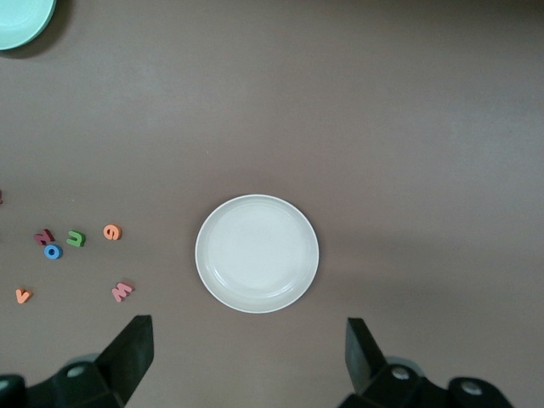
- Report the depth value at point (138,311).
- 22.6 inches
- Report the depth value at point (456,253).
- 21.3 inches
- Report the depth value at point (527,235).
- 21.1 inches
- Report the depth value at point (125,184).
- 21.2 inches
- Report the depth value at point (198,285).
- 22.2 inches
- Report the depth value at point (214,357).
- 23.0 inches
